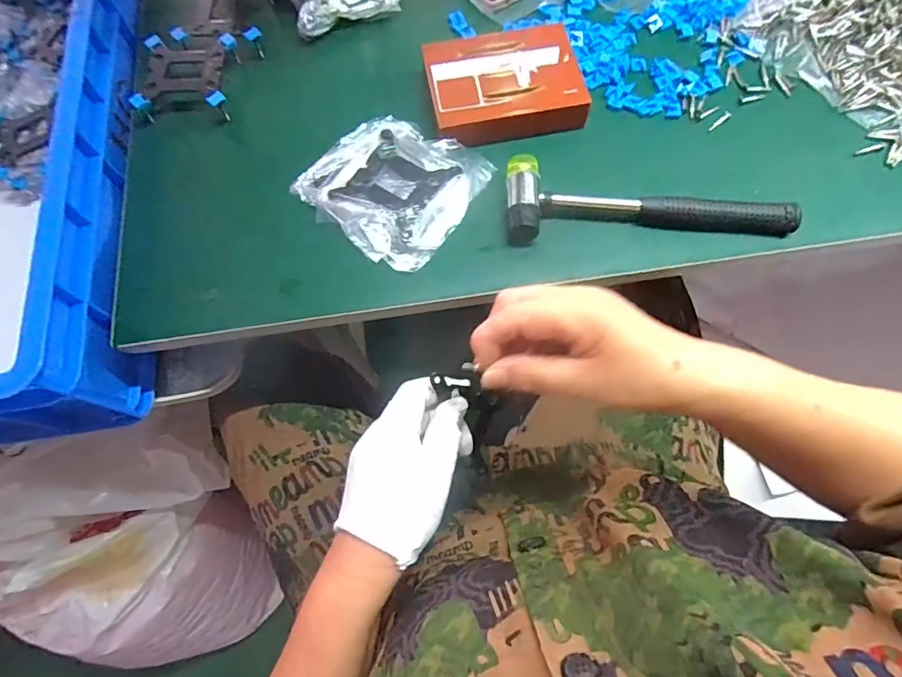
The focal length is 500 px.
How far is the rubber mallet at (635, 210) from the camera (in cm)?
43.2
